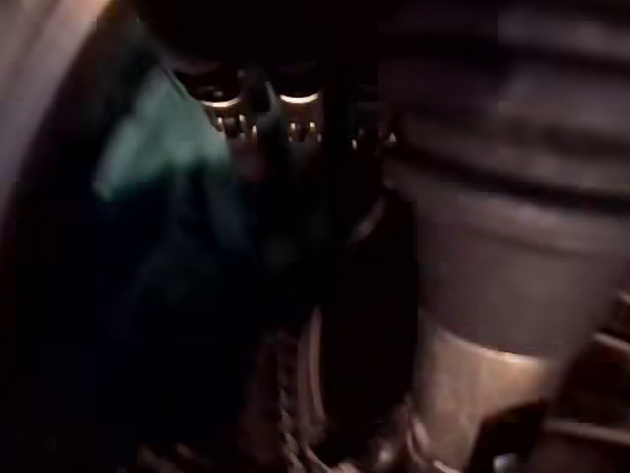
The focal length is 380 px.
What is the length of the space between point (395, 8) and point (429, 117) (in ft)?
0.045

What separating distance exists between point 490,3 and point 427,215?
0.091ft

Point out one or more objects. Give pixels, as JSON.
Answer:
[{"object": "teal garment", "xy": [148, 153]}]

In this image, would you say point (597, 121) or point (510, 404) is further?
point (510, 404)

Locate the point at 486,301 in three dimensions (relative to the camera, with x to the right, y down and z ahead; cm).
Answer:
(2.8, 1.1, 6.0)

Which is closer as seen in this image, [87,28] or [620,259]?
[620,259]

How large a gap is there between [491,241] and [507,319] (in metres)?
0.016

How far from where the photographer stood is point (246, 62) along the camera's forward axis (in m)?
0.092

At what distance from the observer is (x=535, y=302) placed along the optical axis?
0.188ft

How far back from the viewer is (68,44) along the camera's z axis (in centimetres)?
10.4

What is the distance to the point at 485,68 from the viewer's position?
44mm

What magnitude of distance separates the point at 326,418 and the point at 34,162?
10.2 cm

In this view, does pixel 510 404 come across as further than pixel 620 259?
Yes

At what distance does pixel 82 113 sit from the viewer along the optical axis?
4.15 inches

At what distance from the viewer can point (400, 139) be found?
0.056 m

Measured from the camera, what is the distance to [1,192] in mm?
95

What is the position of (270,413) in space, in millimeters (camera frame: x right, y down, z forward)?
(-14, 55, 118)

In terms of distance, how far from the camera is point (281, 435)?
0.383ft
